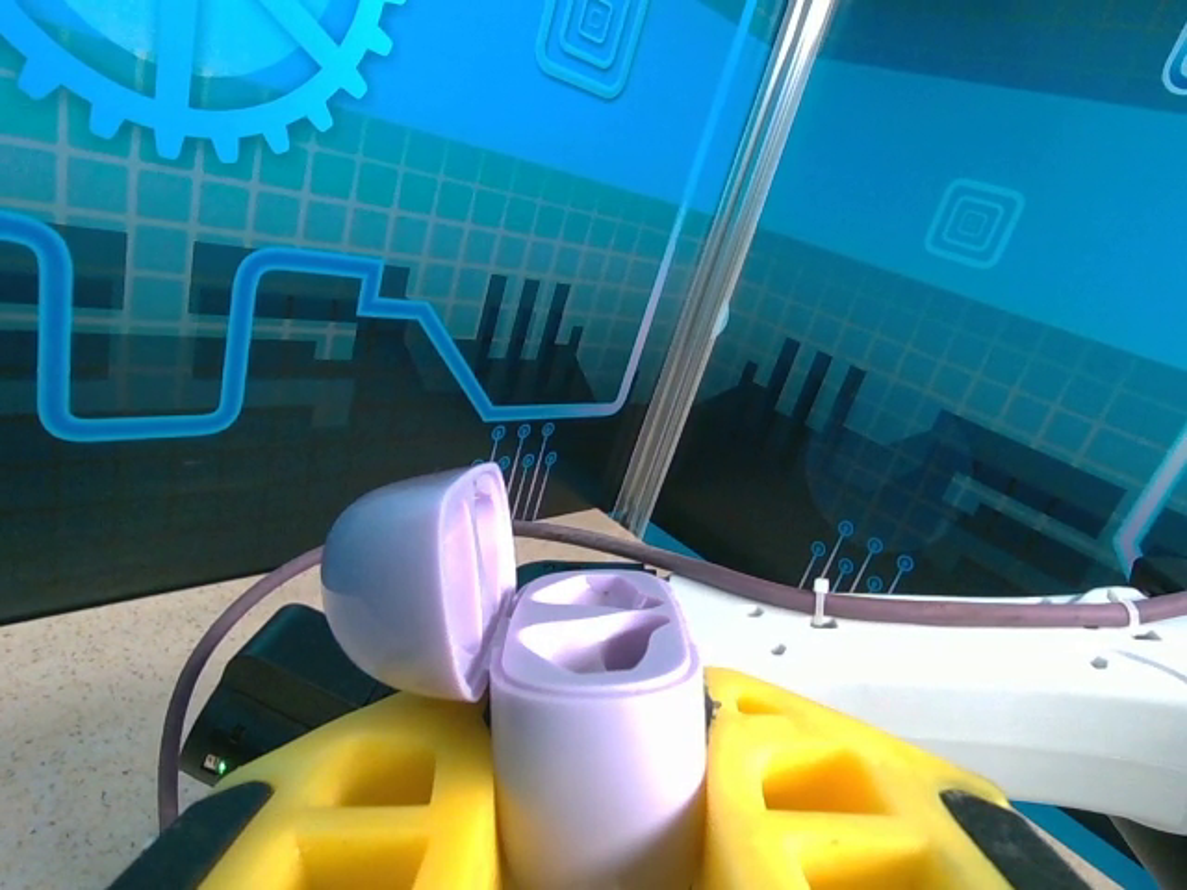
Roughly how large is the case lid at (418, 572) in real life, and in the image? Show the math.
Actual size ≈ 2.1 cm
Endpoints: (418, 479), (418, 692)
Size in the image = 692 − 479 = 213 px
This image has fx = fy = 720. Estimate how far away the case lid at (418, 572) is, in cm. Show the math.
Distance = focal length × actual size / size in the image = 720 × 2.1 / 213 = 7.1 cm
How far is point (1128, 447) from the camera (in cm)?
63.4
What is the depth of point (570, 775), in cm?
6.2
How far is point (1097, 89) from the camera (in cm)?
63.3
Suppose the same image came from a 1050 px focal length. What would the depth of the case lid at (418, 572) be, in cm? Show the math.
Distance = focal length × actual size / size in the image = 1050 × 2.1 / 213 = 10.4 cm
